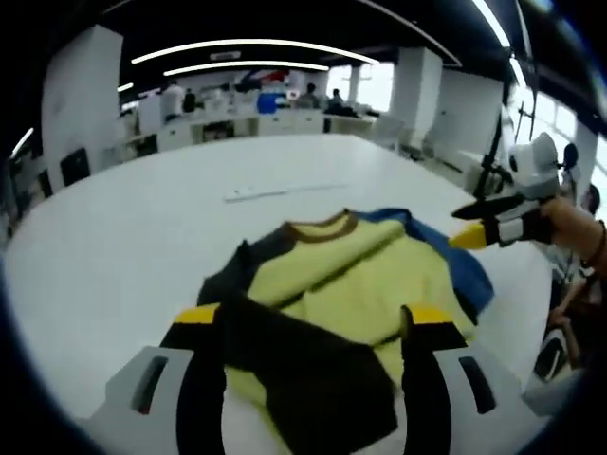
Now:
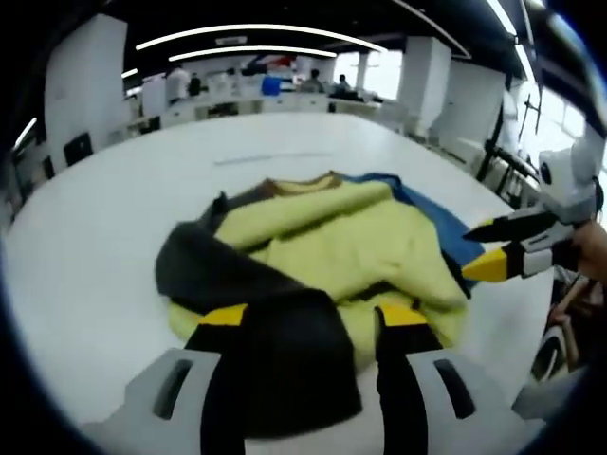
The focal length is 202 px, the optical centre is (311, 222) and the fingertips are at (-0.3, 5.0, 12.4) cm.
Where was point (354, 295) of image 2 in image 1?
[386, 339]
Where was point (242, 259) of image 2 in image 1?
[288, 322]
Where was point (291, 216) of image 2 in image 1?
[319, 267]
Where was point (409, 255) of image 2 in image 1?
[426, 295]
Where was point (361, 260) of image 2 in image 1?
[387, 305]
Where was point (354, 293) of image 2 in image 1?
[386, 337]
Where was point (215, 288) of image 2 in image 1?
[266, 351]
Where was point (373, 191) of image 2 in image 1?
[388, 231]
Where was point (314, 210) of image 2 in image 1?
[339, 259]
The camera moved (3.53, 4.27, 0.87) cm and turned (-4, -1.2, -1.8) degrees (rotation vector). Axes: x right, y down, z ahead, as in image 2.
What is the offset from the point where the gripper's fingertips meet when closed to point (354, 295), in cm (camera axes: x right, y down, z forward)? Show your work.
Match in image 1: (386, 339)
Lens distortion: too large to triangulate
Depth ~ 15.9 cm
Right of the camera ~ 3.6 cm
Down from the camera ~ 6.1 cm
From the fingertips = (right, down, depth) - fingertips = (3.6, 6.1, 15.9) - (-0.3, 5.0, 12.4) = (3.9, 1.1, 3.5) cm
If I closed now, would that point be between the fingertips? no
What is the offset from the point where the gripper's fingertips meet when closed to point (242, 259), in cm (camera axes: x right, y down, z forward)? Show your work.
Match in image 1: (288, 322)
Lens distortion: small
With the camera's turn undone = (288, 322) rotated by (4, 1.2, 1.8) degrees = (290, 304)
Shift in x = 290 - 242 = 48 px
Pixels from centre = 290 - 311 = -21 px
Depth = (focal length * move right - pixels from centre * move ahead) / shift = (202 * 3.53 - (-21) * 0.87) / 48 = (713.06 - (-18.27)) / 48 = 731.33 / 48 = 15.2 cm
Right of the camera ~ -5.5 cm
Down from the camera ~ 2.9 cm
From the fingertips = (right, down, depth) - fingertips = (-5.5, 2.9, 15.2) - (-0.3, 5.0, 12.4) = (-5.2, -2.1, 2.8) cm
If I closed now, would that point be between the fingertips? no
